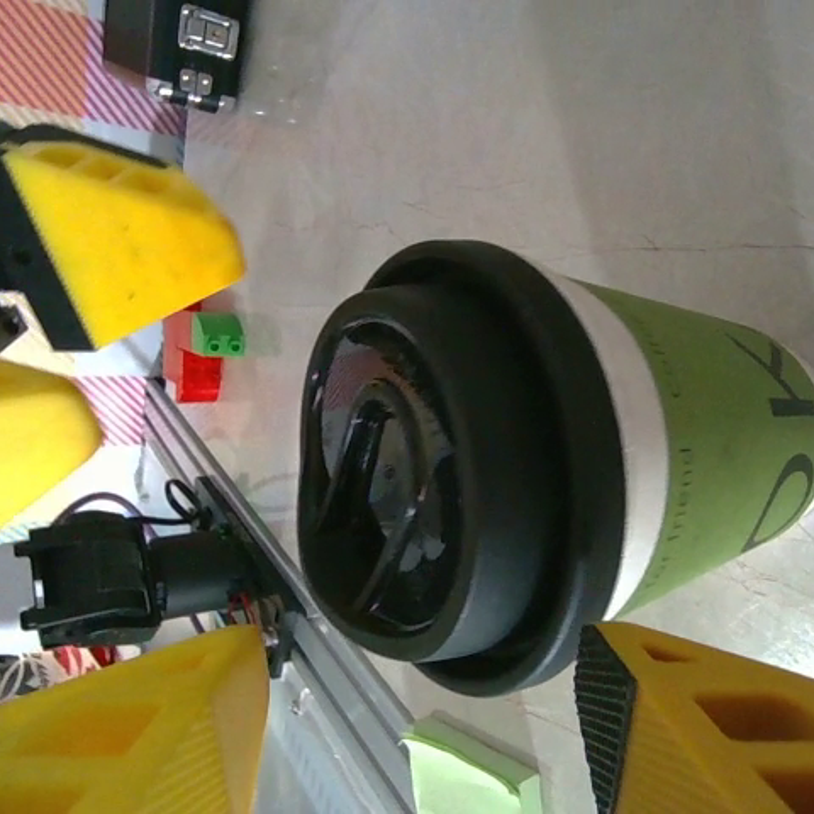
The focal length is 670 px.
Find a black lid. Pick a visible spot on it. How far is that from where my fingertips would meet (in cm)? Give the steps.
Where the fingertips would meet: pixel (423, 660), depth ≈ 9.3 cm
Black lid: pixel (463, 475), depth ≈ 10.1 cm
Ahead = object depth - fingertip depth = 10.1 - 9.3 = 0.8 cm
Right of the fingertips ≈ 0.6 cm
Down from the fingertips ≈ -2.5 cm
Total distance = √(ahead² + right² + down²) = √(0.8² + 0.6² + (-2.5)²) = 2.7 cm
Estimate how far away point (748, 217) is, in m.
0.194
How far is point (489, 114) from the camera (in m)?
0.283
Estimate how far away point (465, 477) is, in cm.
10.0
